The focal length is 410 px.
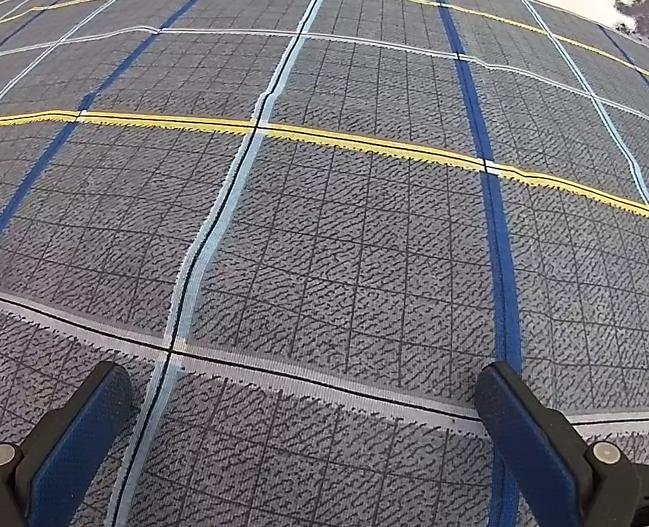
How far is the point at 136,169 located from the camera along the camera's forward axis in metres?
0.160

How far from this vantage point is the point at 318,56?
8.57 inches

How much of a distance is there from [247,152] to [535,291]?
0.127 metres

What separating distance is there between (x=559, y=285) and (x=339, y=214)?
3.45 inches

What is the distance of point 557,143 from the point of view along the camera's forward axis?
7.27 inches

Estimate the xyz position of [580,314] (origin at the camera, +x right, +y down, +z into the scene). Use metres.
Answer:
(0.094, 0.019, 0.129)

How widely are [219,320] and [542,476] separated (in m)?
0.100

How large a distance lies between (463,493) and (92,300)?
13.2 cm

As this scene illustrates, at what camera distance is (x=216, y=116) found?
0.595 feet

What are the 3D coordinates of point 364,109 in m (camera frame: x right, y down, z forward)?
(0.020, -0.075, 0.188)

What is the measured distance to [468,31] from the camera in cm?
25.9

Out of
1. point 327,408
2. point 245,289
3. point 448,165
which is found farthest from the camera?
point 448,165

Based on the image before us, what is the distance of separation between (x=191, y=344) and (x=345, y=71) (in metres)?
0.168

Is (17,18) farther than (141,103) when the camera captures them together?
Yes

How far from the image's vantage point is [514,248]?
14.4 cm

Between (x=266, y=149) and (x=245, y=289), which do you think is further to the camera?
(x=266, y=149)

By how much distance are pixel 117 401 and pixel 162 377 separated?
1.8cm

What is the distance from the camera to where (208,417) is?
106mm

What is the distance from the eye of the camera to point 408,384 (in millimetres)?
114

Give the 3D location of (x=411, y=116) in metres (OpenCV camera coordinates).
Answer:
(0.043, -0.071, 0.186)

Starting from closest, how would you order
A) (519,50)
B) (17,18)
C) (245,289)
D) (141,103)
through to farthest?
1. (245,289)
2. (141,103)
3. (519,50)
4. (17,18)

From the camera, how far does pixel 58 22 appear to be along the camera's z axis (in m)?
0.277

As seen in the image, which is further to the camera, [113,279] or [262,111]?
[262,111]
